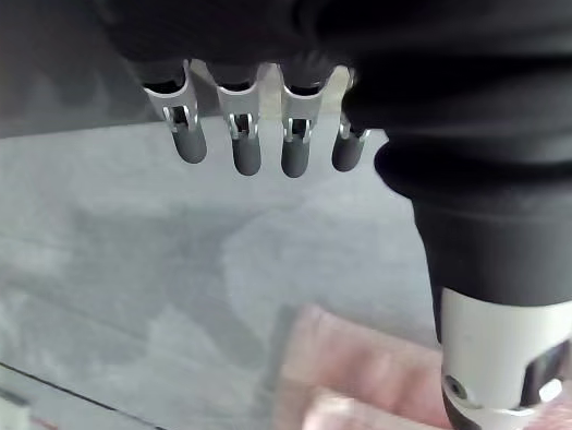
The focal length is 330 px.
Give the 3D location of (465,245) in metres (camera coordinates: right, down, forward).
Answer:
(0.033, 0.006, 0.059)

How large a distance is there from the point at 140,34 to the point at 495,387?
0.114 metres

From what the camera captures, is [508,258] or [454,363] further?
[454,363]

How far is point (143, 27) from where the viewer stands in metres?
0.075

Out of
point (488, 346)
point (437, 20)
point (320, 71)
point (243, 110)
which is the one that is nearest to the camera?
point (437, 20)

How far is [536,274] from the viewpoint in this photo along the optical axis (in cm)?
5.5

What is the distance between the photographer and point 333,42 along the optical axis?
5.7cm

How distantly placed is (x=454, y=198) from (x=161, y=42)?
0.236 ft

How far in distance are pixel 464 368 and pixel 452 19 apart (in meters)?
0.073

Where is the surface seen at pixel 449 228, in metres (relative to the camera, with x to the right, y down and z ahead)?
(0.031, 0.003, 0.060)

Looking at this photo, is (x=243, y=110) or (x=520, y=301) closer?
(x=520, y=301)

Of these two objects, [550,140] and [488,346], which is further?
[488,346]

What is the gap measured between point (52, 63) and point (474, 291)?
26.6 cm

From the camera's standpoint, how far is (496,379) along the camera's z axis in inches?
2.79

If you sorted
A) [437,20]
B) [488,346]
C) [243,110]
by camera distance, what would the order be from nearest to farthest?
[437,20], [488,346], [243,110]

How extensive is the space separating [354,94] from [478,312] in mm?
51

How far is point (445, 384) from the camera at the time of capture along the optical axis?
85 mm

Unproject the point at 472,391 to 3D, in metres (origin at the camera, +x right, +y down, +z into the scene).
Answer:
(0.045, 0.043, 0.076)

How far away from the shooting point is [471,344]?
0.070 meters

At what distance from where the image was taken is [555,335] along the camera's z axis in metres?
0.061

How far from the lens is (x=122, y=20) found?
0.075 meters

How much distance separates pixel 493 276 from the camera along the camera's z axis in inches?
2.31

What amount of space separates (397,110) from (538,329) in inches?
1.99
